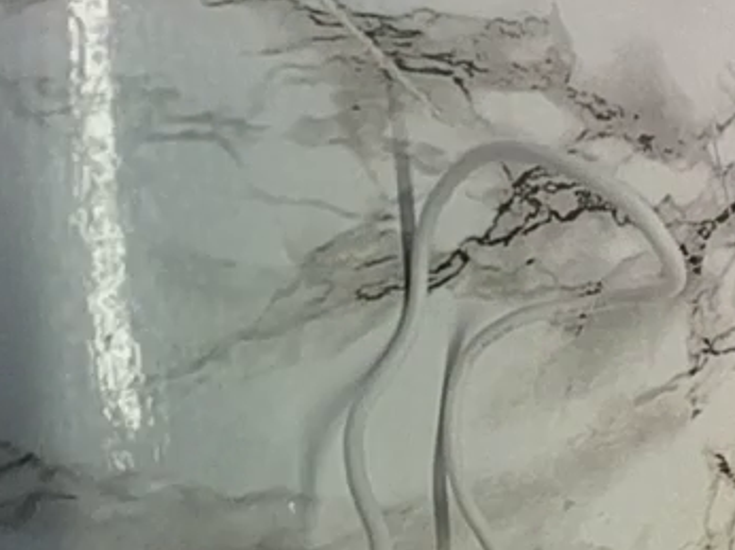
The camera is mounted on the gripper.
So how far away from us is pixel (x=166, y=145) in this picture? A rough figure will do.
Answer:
9cm
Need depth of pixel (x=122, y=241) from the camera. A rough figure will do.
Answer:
9cm
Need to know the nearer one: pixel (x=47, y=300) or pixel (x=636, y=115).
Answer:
pixel (x=47, y=300)
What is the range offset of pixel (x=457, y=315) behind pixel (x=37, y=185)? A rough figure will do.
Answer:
3cm
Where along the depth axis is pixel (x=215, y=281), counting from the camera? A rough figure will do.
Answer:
10cm
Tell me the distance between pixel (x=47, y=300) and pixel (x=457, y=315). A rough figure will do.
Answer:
6cm
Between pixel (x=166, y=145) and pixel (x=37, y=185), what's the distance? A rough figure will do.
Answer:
2cm
